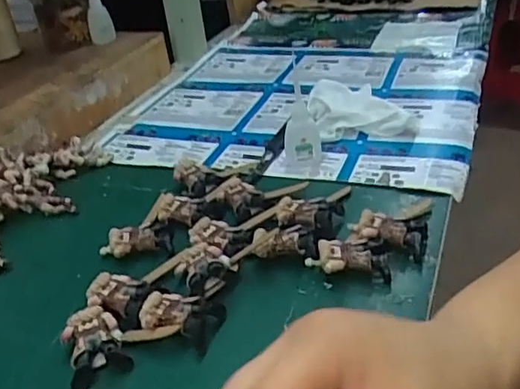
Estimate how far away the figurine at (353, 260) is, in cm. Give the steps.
Edge pixels: (304, 259), (391, 273)
True size ~ 6.5 cm
Apparent size = sqrt((391 - 304)**2 + (273 - 259)**2) = 88 px
Focal length ~ 560 px
Depth = focal length * true size / apparent size = 560 * 6.5 / 88 = 41.4 cm
